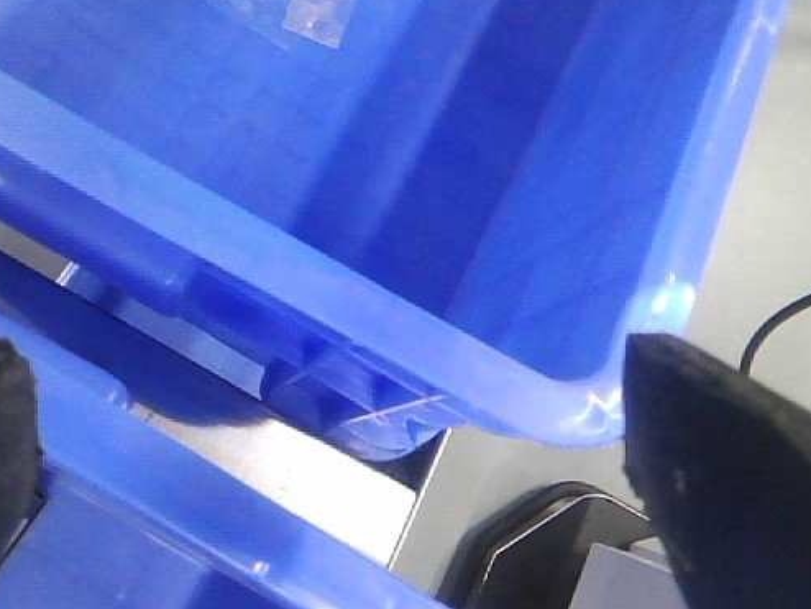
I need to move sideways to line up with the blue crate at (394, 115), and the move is 3.9cm right.
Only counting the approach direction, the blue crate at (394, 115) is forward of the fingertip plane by 28.7cm.
